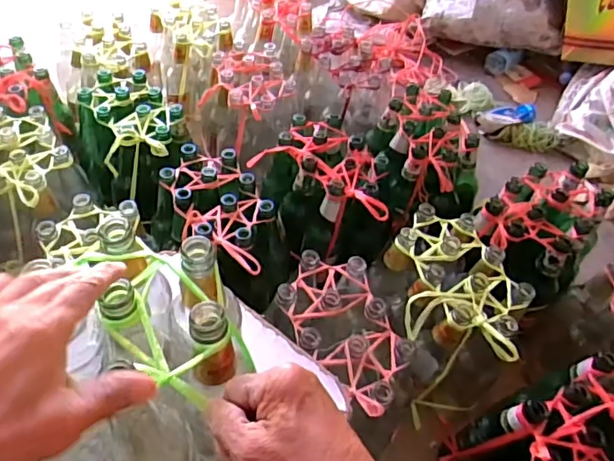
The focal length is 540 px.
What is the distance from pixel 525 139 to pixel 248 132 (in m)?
0.644

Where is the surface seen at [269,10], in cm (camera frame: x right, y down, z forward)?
(-8.5, -49.1, 116.5)

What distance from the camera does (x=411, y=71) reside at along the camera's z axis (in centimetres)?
139.1

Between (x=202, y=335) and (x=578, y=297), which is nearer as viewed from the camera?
(x=202, y=335)

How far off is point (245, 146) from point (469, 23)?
0.749m

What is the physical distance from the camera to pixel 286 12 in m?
1.160

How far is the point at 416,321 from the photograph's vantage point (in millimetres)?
799

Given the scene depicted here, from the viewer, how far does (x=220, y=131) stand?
1.042 meters

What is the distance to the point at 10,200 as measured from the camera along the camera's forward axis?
79.8cm

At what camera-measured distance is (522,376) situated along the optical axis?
929 mm

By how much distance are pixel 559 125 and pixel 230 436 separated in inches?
44.99

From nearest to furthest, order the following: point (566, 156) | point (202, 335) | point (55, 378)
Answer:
point (55, 378)
point (202, 335)
point (566, 156)

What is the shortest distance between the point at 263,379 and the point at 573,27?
126.6cm

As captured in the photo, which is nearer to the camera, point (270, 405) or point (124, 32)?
point (270, 405)

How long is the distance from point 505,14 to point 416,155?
2.167 ft

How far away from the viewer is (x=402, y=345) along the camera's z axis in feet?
2.358

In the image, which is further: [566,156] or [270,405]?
[566,156]

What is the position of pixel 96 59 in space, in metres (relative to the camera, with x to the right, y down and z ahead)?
(-0.406, -0.330, 0.999)

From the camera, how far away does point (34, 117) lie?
87.6cm

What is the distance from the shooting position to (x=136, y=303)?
1.294 feet

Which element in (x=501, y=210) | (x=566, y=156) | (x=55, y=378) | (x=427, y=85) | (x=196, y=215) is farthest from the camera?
(x=427, y=85)

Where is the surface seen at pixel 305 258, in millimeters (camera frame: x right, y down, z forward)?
(-3, 38, 766)

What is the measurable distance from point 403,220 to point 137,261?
2.144 feet
